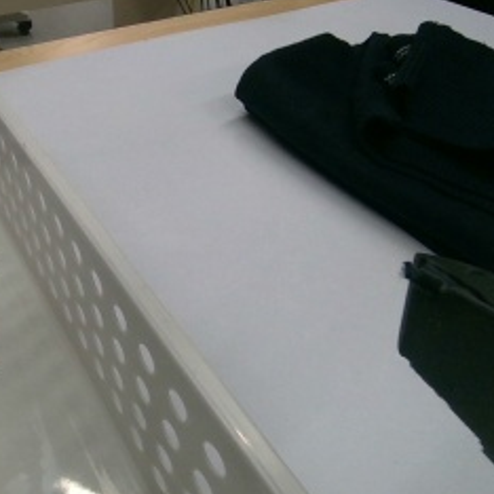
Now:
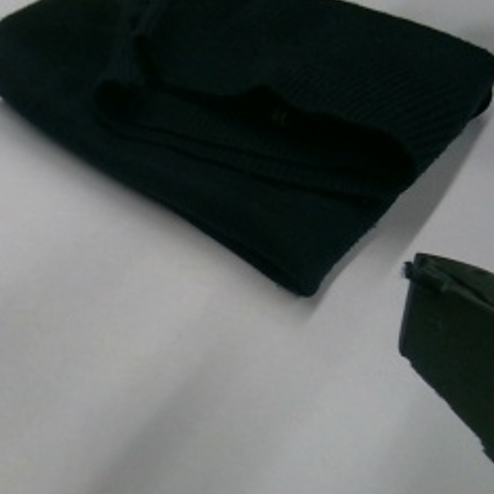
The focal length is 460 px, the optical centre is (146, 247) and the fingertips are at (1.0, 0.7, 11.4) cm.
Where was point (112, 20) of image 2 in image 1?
[354, 67]
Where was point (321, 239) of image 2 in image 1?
out of view
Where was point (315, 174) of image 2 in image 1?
out of view
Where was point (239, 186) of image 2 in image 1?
[489, 224]
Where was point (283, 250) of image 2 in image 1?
out of view
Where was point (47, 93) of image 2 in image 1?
[310, 117]
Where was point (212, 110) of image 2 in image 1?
[454, 158]
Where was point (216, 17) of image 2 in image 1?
[461, 81]
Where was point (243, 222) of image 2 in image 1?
out of view
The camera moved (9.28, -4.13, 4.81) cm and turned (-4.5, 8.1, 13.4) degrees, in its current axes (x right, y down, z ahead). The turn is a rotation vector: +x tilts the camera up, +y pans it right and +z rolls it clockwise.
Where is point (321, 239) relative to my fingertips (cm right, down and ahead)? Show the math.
Match in image 1: out of view, so can't triangulate
Depth by eye ≈ 19.1 cm
Right of the camera = (x − centre x) × depth ÷ focal length = (321 − 146) × 19.1 ÷ 460 = 7.3 cm
Down from the camera = (y − centre y) × depth ÷ focal length = (239 − 247) × 19.1 ÷ 460 = -0.3 cm
Offset = (right, down, depth) − fingertips = (7.3, -0.3, 19.1) − (1.0, 0.7, 11.4) = (6.3, -1.0, 7.7) cm
If I closed now, would that point be between the fingertips? no
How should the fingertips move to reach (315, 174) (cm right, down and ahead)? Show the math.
Match in image 1: out of view, so can't triangulate
Depth by eye ≈ 21.0 cm
Right of the camera = (x − centre x) × depth ÷ focal length = (315 − 146) × 21.0 ÷ 460 = 7.7 cm
Down from the camera = (y − centre y) × depth ÷ focal length = (174 − 247) × 21.0 ÷ 460 = -3.3 cm
Offset = (right, down, depth) − fingertips = (7.7, -3.3, 21.0) − (1.0, 0.7, 11.4) = (6.7, -4.0, 9.6) cm
If I closed now, would that point be between the fingertips? no
